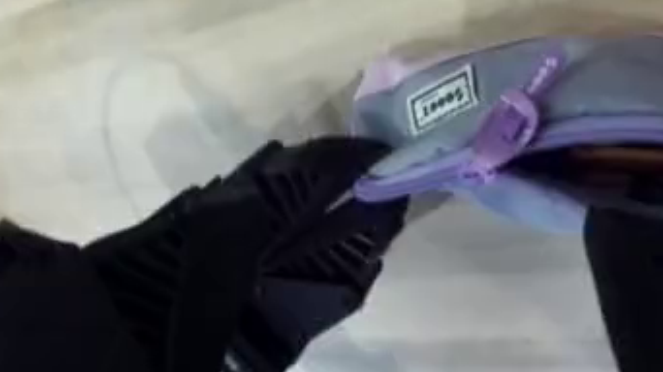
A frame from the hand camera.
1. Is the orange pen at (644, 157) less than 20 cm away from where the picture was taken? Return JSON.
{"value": false}
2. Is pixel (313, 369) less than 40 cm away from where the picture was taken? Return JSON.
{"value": false}
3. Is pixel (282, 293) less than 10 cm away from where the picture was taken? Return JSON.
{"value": false}
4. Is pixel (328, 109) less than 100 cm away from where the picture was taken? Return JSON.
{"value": true}
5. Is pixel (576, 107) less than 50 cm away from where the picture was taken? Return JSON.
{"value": true}
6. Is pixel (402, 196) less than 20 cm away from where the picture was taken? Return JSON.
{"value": false}
